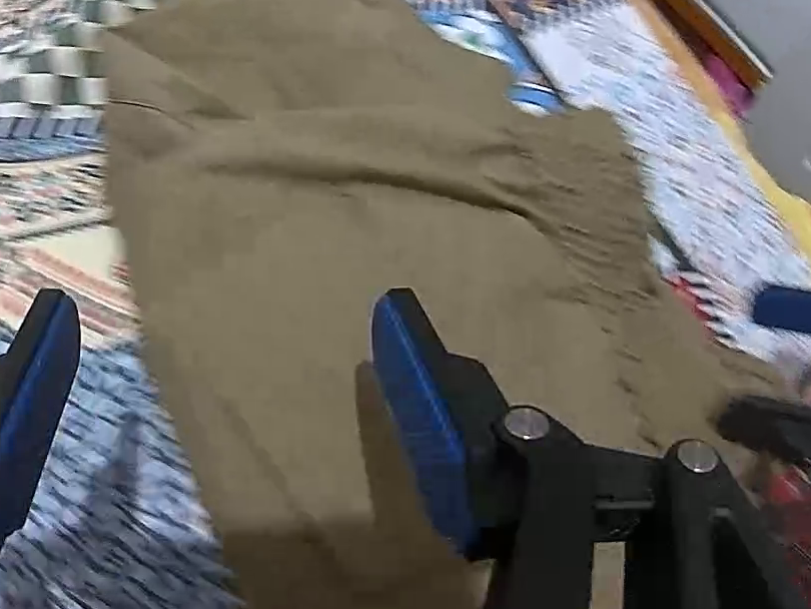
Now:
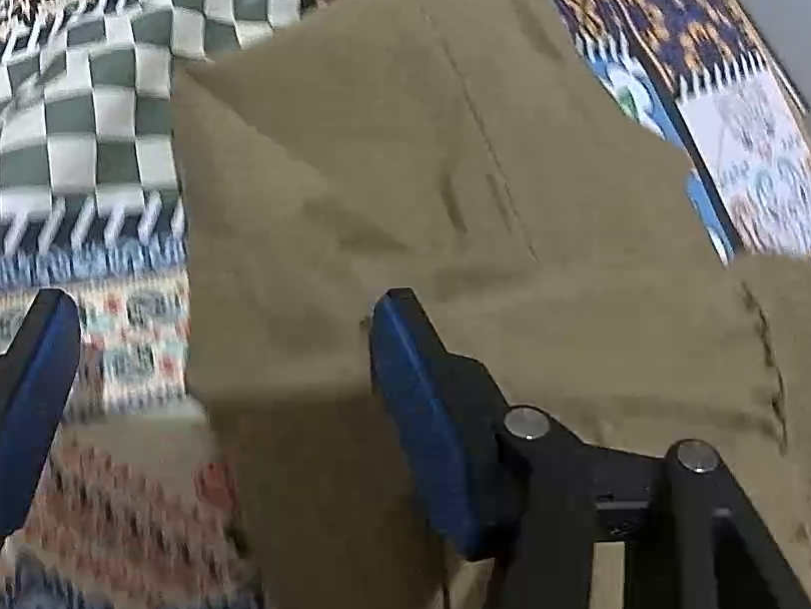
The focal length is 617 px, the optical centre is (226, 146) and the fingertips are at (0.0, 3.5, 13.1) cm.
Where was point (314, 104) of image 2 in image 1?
[186, 39]
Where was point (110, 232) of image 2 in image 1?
[62, 128]
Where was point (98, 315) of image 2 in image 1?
[53, 175]
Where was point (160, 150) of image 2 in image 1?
[98, 84]
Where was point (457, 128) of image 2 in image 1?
[291, 54]
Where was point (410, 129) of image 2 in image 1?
[251, 49]
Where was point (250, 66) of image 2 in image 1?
[146, 23]
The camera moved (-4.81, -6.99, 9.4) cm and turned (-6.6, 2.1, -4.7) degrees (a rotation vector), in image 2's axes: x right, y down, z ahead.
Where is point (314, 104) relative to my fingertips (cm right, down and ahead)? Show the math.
Match in image 1: (186, 39)
Lens distortion: small
Corrected for the turn = (186, 39) rotated by (6.6, -2.1, 4.7) degrees = (174, -40)
Disparity in y = -40 - 104 = -144 px
Pixels from centre = -40 - 146 = -186 px
Depth = (focal length · move down - pixels from centre · move ahead) / disparity = (617 · (-6.99) - (-186) · 9.4) / (-144) = (-4312.83 - (-1748.4)) / (-144) = -2564.43 / (-144) = 17.8 cm
Right of the camera = (x - centre x) · depth / focal length = (314 - 226) · 17.8 / 617 = 2.5 cm
Down from the camera = (y - centre y) · depth / focal length = (104 - 146) · 17.8 / 617 = -1.2 cm
From the fingertips = (right, down, depth) - fingertips = (2.5, -1.2, 17.8) - (0.0, 3.5, 13.1) = (2.5, -4.7, 4.7) cm
If I closed now, would that point be between the fingertips? no
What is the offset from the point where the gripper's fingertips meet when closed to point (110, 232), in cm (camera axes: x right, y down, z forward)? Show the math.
Match in image 1: (62, 128)
Lens distortion: small
Corrected for the turn = (62, 128) rotated by (6.6, -2.1, 4.7) degrees = (41, 41)
Disparity in y = 41 - 232 = -191 px
Pixels from centre = 41 - 146 = -105 px
Depth = (focal length · move down - pixels from centre · move ahead) / disparity = (617 · (-6.99) - (-105) · 9.4) / (-191) = (-4312.83 - (-987)) / (-191) = -3325.83 / (-191) = 17.4 cm
Right of the camera = (x - centre x) · depth / focal length = (110 - 226) · 17.4 / 617 = -3.3 cm
Down from the camera = (y - centre y) · depth / focal length = (232 - 146) · 17.4 / 617 = 2.4 cm
From the fingertips = (right, down, depth) - fingertips = (-3.3, 2.4, 17.4) - (0.0, 3.5, 13.1) = (-3.3, -1.1, 4.3) cm
If I closed now, would that point be between the fingertips? no
